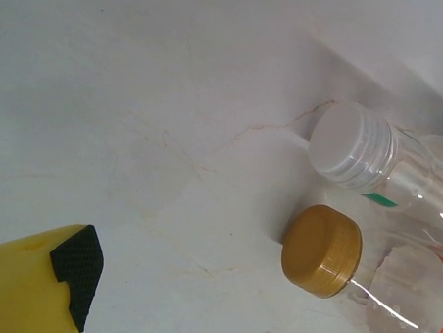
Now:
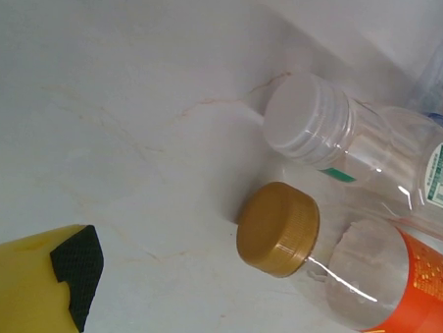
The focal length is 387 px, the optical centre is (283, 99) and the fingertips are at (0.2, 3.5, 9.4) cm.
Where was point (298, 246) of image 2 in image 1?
[341, 268]
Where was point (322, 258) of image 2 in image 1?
[364, 281]
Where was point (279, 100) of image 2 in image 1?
[324, 127]
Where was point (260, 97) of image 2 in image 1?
[306, 124]
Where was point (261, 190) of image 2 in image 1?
[305, 212]
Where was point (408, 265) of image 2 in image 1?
out of view
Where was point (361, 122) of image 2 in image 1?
[402, 149]
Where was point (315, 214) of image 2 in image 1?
[357, 237]
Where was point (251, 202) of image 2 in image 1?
[295, 223]
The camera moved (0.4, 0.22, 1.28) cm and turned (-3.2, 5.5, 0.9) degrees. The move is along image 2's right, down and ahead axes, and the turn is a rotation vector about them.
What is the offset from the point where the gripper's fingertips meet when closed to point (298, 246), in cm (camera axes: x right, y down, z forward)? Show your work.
Same point in image 1: (341, 268)
Lens distortion: small
Without the rotation = (341, 268) rotated by (3.2, -5.5, -0.9) degrees = (305, 241)
Disparity in x = 305 - 298 = 7 px, too small to triangulate
Estimated depth: about 16.4 cm
Right of the camera = (x - centre x) * depth / focal length = (298 - 283) * 16.4 / 387 = 0.6 cm
Down from the camera = (y - centre y) * depth / focal length = (246 - 99) * 16.4 / 387 = 6.2 cm
From the fingertips = (right, down, depth) - fingertips = (0.6, 6.2, 16.4) - (0.2, 3.5, 9.4) = (0.4, 2.7, 7.0) cm
Between the fingers? no
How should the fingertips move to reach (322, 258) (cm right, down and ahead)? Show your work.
Same point in image 1: (364, 281)
Lens distortion: small
Without the rotation = (364, 281) rotated by (3.2, -5.5, -0.9) degrees = (327, 252)
Disparity in y = 252 - 258 = -6 px, too small to triangulate
Estimated depth: about 18.9 cm
Right of the camera = (x - centre x) * depth / focal length = (322 - 283) * 18.9 / 387 = 1.9 cm
Down from the camera = (y - centre y) * depth / focal length = (258 - 99) * 18.9 / 387 = 7.8 cm
From the fingertips = (right, down, depth) - fingertips = (1.9, 7.8, 18.9) - (0.2, 3.5, 9.4) = (1.7, 4.3, 9.5) cm
Between the fingers? no
